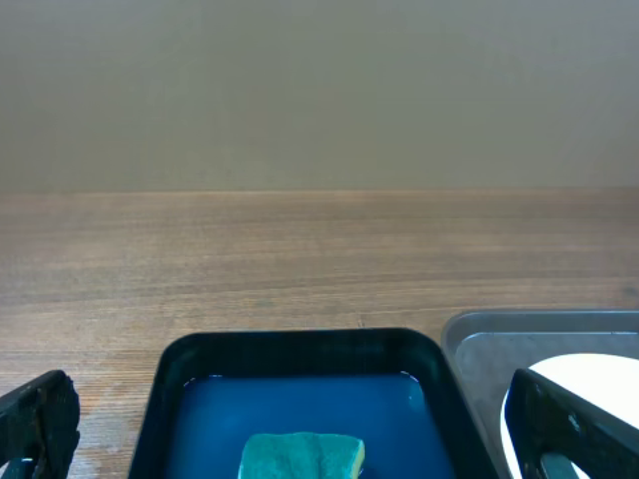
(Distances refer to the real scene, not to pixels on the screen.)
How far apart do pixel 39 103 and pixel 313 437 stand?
52.5 centimetres

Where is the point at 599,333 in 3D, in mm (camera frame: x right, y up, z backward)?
(232, -78, -371)

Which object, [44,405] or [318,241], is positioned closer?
[44,405]

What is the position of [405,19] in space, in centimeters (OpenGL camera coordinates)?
(10.0, 26.0, -51.5)

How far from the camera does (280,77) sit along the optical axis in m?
0.534

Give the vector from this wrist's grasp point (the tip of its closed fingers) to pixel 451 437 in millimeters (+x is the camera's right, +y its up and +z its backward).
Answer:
(87, -87, -173)

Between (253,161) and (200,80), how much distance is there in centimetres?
12.3

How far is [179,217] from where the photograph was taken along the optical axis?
1.765ft

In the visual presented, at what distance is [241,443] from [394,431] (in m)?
0.098

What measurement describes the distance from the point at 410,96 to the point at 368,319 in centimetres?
32.2

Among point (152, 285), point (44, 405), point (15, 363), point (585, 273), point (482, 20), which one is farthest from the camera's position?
point (482, 20)

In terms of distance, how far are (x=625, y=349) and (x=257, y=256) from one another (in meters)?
0.336

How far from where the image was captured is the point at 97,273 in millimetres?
424

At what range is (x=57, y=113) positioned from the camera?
20.67 inches

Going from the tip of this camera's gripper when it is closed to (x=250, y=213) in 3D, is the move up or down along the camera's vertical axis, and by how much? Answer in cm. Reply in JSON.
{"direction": "up", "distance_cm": 6.7}

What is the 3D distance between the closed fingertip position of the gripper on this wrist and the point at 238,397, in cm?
22.1

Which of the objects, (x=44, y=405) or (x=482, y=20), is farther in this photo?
(x=482, y=20)

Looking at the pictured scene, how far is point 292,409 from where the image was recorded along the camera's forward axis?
0.291 m

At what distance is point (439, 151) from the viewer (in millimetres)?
606

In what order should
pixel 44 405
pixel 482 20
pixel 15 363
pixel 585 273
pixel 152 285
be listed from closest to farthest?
1. pixel 44 405
2. pixel 15 363
3. pixel 152 285
4. pixel 585 273
5. pixel 482 20

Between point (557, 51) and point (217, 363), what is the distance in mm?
549

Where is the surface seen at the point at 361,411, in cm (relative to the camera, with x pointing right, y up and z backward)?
(2.8, -11.6, -29.2)

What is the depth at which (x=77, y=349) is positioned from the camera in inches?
13.09

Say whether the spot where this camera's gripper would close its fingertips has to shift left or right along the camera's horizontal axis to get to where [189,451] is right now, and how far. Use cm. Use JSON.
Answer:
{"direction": "left", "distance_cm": 7.3}

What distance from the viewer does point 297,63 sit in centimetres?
52.7

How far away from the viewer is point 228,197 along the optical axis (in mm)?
590

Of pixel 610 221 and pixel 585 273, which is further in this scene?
pixel 610 221
